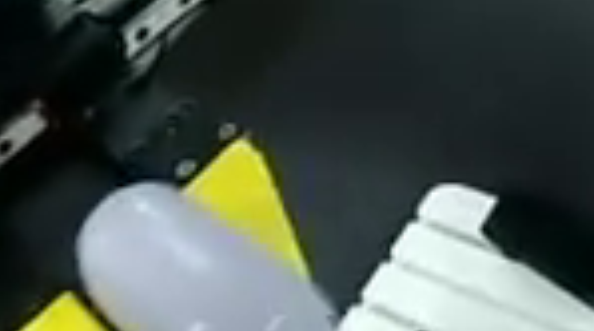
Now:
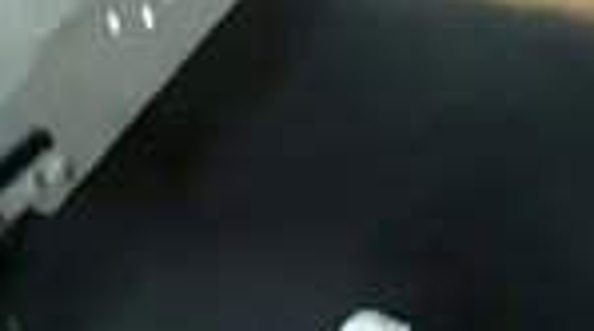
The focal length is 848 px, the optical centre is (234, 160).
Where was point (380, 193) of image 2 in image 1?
[455, 79]
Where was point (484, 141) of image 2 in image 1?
[551, 37]
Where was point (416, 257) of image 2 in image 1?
[493, 136]
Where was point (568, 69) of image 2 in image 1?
out of view
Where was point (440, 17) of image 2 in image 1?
out of view
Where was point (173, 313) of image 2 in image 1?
hidden
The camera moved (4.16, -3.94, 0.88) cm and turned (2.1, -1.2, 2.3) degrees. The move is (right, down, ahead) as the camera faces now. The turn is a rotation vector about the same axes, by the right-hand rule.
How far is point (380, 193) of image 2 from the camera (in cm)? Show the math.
Match in image 1: (455, 79)
Lens distortion: too large to triangulate
Depth by eye ≈ 34.8 cm
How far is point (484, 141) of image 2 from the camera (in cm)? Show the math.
Match in image 1: (551, 37)
Lens distortion: too large to triangulate
Depth by eye ≈ 34.5 cm
